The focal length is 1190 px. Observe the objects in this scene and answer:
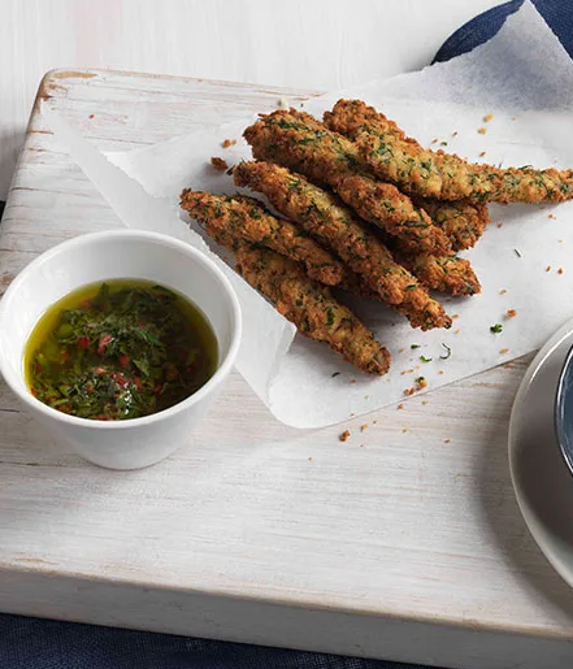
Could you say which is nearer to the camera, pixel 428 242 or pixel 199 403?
pixel 199 403

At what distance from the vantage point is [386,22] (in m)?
2.93

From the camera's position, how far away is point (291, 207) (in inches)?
81.5

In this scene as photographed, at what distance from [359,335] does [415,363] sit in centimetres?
11

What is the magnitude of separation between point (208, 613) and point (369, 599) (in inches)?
10.2

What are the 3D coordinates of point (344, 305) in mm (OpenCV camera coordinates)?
(104, -51, 2133)

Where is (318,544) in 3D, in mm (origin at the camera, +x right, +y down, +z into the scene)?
(50, 327, 1845)

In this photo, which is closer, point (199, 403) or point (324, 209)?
point (199, 403)

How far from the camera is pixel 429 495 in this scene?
190 centimetres

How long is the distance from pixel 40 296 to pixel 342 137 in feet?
2.12

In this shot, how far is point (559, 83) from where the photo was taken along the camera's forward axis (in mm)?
2384

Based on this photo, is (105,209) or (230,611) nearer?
(230,611)

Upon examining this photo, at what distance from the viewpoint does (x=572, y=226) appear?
224 cm

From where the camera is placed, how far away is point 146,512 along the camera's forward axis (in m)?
1.86

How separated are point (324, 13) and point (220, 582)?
1.65 m

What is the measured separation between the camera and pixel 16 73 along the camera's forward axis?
2.77 metres

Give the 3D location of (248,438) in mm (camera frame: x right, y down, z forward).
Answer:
(-62, 170, 1948)

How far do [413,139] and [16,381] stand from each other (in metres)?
0.92

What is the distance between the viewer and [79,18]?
9.48ft

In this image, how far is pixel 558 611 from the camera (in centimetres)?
182

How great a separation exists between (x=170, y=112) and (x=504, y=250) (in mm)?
698
